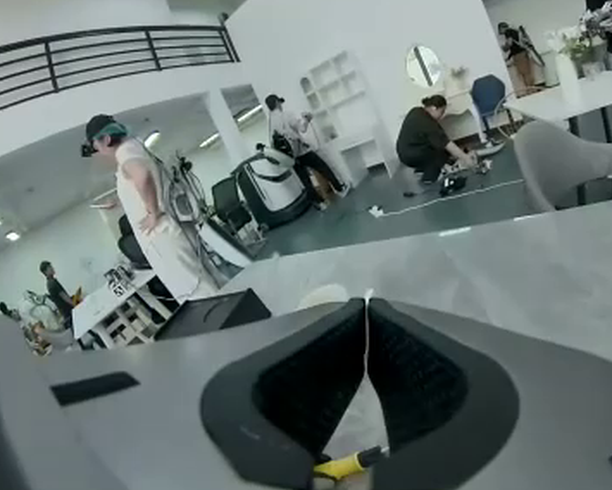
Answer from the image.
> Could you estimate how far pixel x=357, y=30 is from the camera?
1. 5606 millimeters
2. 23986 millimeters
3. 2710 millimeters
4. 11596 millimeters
3
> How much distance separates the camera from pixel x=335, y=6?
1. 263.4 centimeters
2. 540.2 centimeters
1
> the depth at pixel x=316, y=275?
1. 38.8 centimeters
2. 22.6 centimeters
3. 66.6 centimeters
3
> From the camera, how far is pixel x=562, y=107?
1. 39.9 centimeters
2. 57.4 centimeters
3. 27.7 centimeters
2
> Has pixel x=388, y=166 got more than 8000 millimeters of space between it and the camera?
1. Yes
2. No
2
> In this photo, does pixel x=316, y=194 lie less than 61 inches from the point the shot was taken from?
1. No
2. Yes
1
